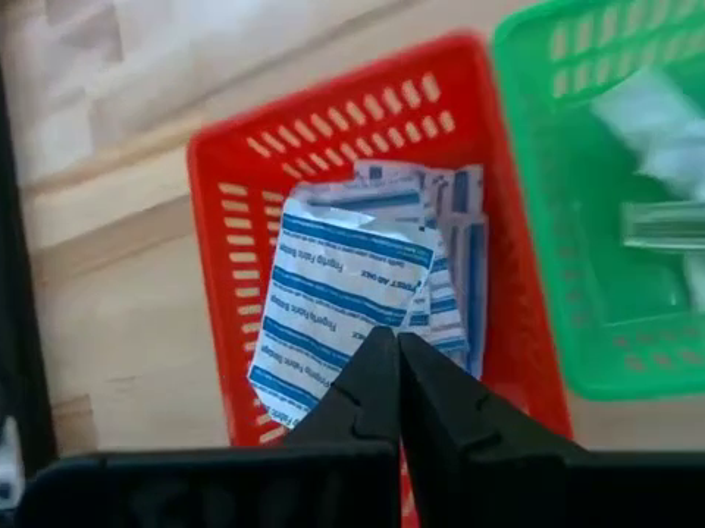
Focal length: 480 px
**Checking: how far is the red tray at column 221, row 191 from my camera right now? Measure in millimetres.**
189

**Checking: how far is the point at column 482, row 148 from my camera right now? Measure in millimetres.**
192

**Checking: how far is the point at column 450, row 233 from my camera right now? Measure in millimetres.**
187

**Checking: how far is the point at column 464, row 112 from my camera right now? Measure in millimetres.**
179

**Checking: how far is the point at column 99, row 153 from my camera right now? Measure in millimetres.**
279

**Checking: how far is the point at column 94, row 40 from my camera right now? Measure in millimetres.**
283

